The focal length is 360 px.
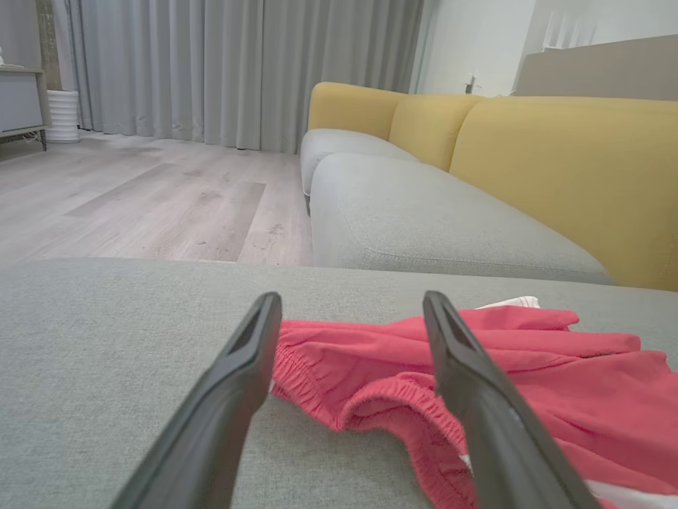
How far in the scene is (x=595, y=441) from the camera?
0.658 feet

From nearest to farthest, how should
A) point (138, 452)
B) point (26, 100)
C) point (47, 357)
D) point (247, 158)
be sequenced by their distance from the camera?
point (138, 452)
point (47, 357)
point (26, 100)
point (247, 158)

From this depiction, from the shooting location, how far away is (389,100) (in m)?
2.68

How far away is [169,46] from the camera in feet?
10.49

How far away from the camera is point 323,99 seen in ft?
8.93

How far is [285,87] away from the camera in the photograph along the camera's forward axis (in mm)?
3432

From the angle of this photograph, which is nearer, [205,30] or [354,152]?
[354,152]

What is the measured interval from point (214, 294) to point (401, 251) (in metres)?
0.37

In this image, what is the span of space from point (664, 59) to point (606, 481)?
135.1cm

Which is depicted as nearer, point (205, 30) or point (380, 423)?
point (380, 423)

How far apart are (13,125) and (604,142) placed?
2832 millimetres

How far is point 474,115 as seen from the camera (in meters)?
1.52

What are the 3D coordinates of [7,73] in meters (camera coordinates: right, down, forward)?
(-1.820, -0.998, 2.005)

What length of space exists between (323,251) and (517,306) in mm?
596

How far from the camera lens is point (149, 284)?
1.192ft

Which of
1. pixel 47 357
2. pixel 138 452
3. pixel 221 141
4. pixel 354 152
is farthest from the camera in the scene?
pixel 221 141

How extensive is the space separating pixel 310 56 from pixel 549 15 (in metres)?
2.22

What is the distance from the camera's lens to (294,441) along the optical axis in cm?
20.6

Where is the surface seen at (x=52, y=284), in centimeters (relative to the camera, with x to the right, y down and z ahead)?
(-27.7, 2.9, 35.1)

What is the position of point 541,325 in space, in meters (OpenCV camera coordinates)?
(0.180, 0.063, 0.314)

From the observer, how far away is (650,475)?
0.19 m

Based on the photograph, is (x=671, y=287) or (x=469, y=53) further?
(x=469, y=53)

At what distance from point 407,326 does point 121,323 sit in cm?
22.8
